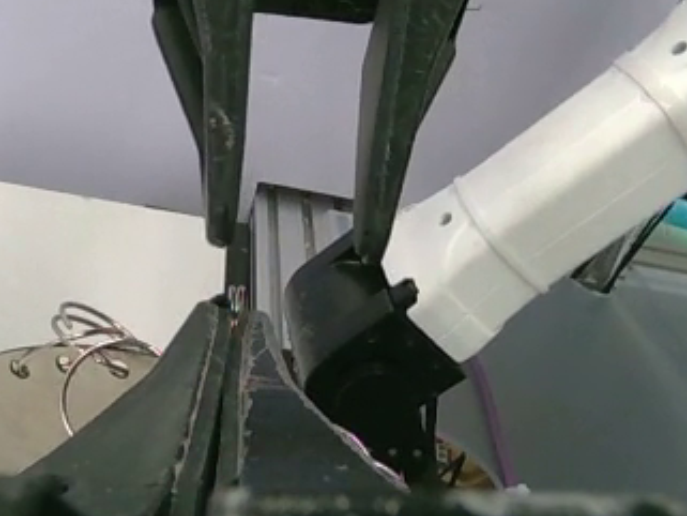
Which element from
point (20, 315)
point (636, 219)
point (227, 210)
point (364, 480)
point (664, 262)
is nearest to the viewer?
point (364, 480)

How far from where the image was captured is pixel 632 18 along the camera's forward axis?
66.0 cm

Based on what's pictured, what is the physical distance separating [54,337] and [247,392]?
448 millimetres

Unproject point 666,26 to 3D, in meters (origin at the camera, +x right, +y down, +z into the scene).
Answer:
(0.135, -0.097, 0.362)

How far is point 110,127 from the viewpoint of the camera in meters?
0.67

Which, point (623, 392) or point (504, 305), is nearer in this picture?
point (504, 305)

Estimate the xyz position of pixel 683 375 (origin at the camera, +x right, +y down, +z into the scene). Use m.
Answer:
(0.259, 0.090, 0.674)

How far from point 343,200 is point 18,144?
279 millimetres

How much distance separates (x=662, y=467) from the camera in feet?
1.90

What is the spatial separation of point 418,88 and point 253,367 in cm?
8.2

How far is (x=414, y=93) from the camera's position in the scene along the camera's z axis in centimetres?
17.2

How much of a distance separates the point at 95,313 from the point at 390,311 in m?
0.25

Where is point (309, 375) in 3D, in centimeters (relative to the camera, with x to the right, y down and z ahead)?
(-1.6, 5.4, 38.9)

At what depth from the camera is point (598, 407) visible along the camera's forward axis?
61.3cm

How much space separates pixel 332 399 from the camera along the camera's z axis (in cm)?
39.4

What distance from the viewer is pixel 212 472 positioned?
0.08 meters

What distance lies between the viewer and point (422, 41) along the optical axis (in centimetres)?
17.0

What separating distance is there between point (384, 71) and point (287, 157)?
1.759ft

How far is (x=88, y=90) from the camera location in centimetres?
64.9

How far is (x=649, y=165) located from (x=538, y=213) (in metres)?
0.05

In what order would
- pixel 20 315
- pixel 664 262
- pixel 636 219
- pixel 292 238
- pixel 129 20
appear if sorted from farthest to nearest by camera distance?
1. pixel 664 262
2. pixel 292 238
3. pixel 129 20
4. pixel 20 315
5. pixel 636 219

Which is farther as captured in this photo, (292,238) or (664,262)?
(664,262)

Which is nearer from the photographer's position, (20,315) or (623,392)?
(20,315)
